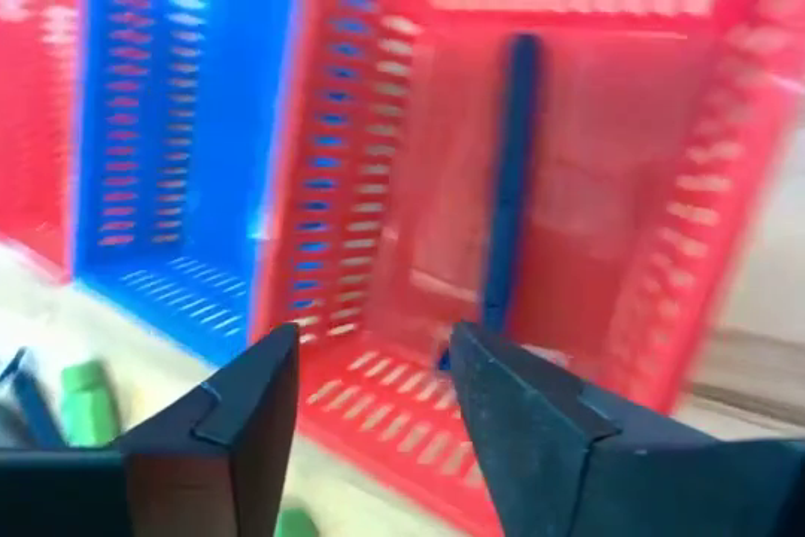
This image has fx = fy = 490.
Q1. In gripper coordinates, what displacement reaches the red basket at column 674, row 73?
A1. right: 8.3 cm / up: 5.9 cm / forward: 4.8 cm

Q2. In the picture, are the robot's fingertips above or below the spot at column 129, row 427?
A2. above

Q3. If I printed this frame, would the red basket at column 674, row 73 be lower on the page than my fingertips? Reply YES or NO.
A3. NO

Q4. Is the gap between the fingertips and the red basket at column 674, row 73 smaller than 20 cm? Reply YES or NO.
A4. YES

